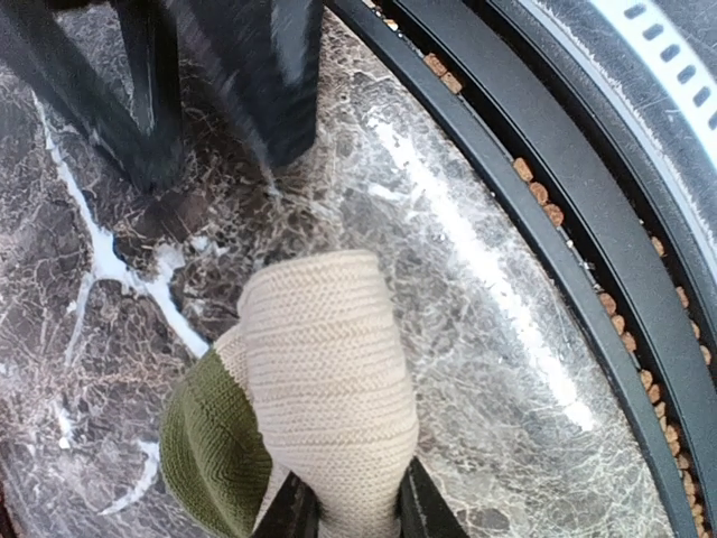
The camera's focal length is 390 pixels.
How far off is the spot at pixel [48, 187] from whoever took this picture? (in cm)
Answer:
11.6 centimeters.
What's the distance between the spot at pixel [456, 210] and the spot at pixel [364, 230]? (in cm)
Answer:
2.7 centimeters.
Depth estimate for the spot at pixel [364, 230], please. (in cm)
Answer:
10.7 centimeters.
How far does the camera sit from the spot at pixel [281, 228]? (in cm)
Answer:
10.9 centimeters.
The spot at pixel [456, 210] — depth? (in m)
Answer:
0.106 meters.
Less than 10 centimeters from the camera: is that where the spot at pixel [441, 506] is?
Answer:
Yep.
